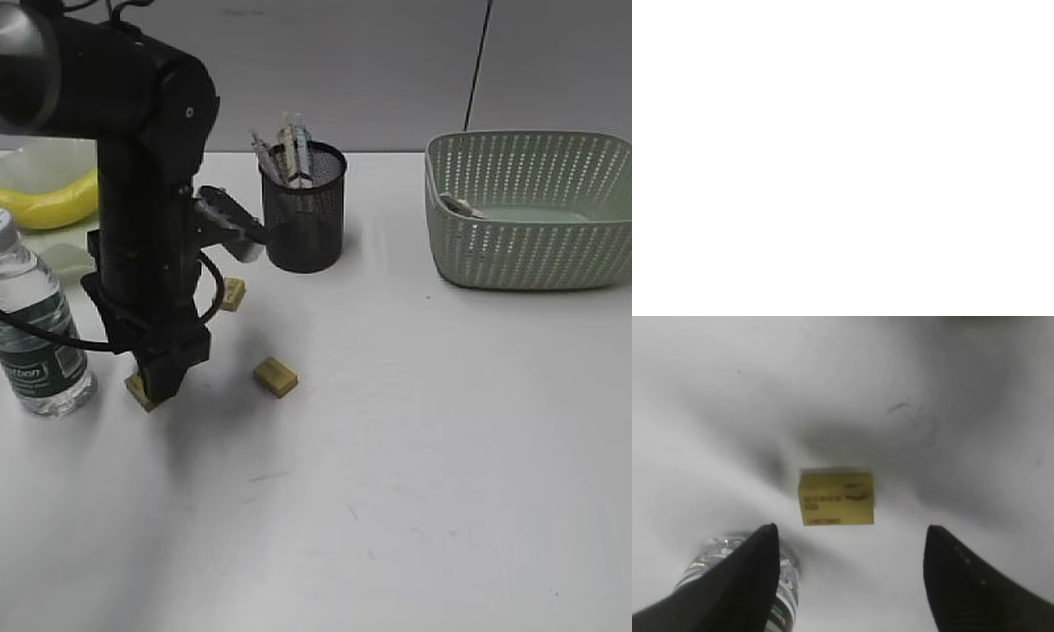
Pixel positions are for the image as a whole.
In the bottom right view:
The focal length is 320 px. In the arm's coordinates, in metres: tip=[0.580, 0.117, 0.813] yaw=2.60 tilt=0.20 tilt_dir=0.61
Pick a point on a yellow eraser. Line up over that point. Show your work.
Yellow eraser: pixel (837, 497)
Spot straight below the gripper: (854, 510)
Error right in the image: about -0.008 m
Error up in the image: about 0.007 m
Image right, in the arm's axes = (cos(yaw), sin(yaw)) = (cos(2.60), sin(2.60)) = (-0.857, 0.516)
Image up, in the arm's axes = (-sin(yaw), cos(yaw)) = (-0.516, -0.857)
Move = error right * image right + error up * image up = -0.008 * (-0.857, 0.516) + 0.007 * (-0.516, -0.857) = (0.003, -0.010) m
Target = tip + move = (0.580, 0.117) + (0.003, -0.010) = (0.583, 0.107) m
Distance to move = sqrt(0.003^2 + (-0.010)^2) = 0.010 m
Lined up before the move (within 0.02 m)? 0.010 < 0.02, so yes
